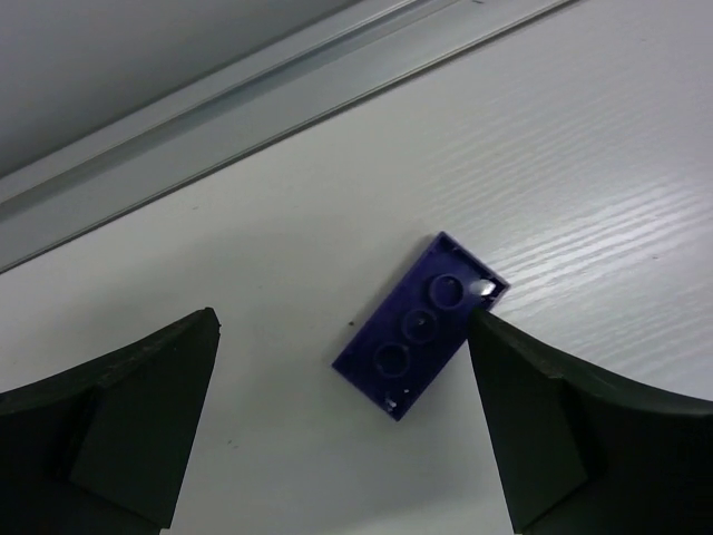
<question>To bring the metal rail at <223, 123> to the middle of the view, should the image content be dragged left or right?</question>
<answer>right</answer>
<question>Looking through the back of a transparency of this image, is the dark blue lego at <421, 326> on the right or left of the metal rail at <223, 123>?</question>
<answer>left</answer>
<question>With a dark bar growing down from the image's top, would the metal rail at <223, 123> stay uncovered longer than the dark blue lego at <421, 326>?</question>
<answer>no</answer>
